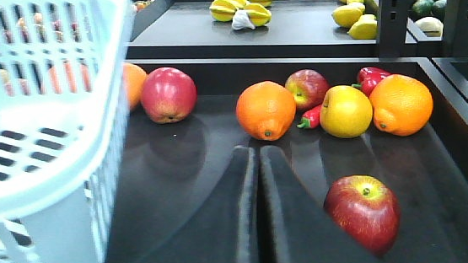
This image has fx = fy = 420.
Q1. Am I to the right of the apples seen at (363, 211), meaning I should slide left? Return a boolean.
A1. False

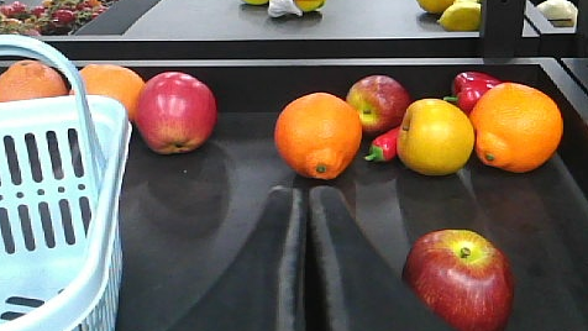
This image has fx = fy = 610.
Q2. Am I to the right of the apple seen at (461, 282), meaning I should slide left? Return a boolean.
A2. False

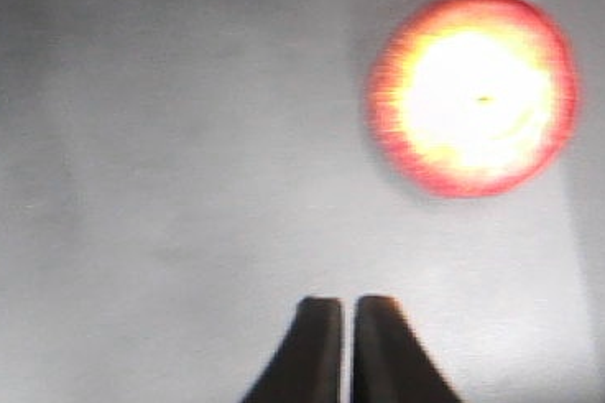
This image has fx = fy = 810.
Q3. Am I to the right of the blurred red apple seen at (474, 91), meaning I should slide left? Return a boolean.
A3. False

